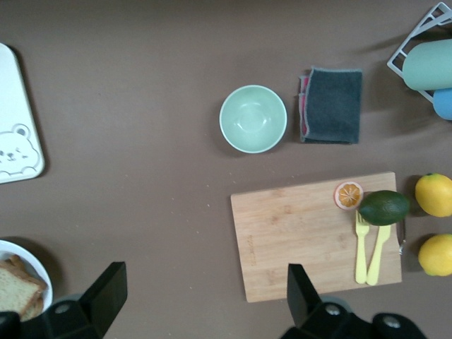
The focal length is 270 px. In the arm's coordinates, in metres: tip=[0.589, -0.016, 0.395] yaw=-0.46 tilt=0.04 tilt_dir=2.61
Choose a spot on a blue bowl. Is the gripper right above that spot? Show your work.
Blue bowl: at (253, 114)
Going straight down, the gripper lands at: (227, 177)
Gap right in the picture ≈ 0.051 m
Gap up in the picture ≈ 0.125 m
Picture right, in the arm's axes = (cos(yaw), sin(yaw)) = (cos(-0.46), sin(-0.46)) = (0.896, -0.444)
Picture up, in the arm's axes = (-sin(yaw), cos(yaw)) = (0.444, 0.896)
Move = gap right × picture right + gap up × picture up = 0.051 × (0.896, -0.444) + 0.125 × (0.444, 0.896) = (0.101, 0.089) m
Target = tip + move = (0.589, -0.016) + (0.101, 0.089) = (0.690, 0.073) m
Length of the move = √(0.101² + 0.089²) = 0.135 m
Lined up (within 0.02 m)? 0.135 ≥ 0.02, so no
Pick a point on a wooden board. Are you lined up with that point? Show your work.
Wooden board: at (295, 225)
Going straight down, the gripper lands at: (227, 177)
Gap right in the picture ≈ 0.137 m
Gap up in the picture ≈ -0.097 m
Picture right, in the arm's axes = (cos(yaw), sin(yaw)) = (cos(-0.46), sin(-0.46)) = (0.896, -0.444)
Picture up, in the arm's axes = (-sin(yaw), cos(yaw)) = (0.444, 0.896)
Move = gap right × picture right + gap up × picture up = 0.137 × (0.896, -0.444) + (-0.097) × (0.444, 0.896) = (0.080, -0.148) m
Target = tip + move = (0.589, -0.016) + (0.080, -0.148) = (0.669, -0.164) m
Length of the move = √(0.080² + (-0.148)²) = 0.168 m
Lined up (within 0.02 m)? 0.168 ≥ 0.02, so no
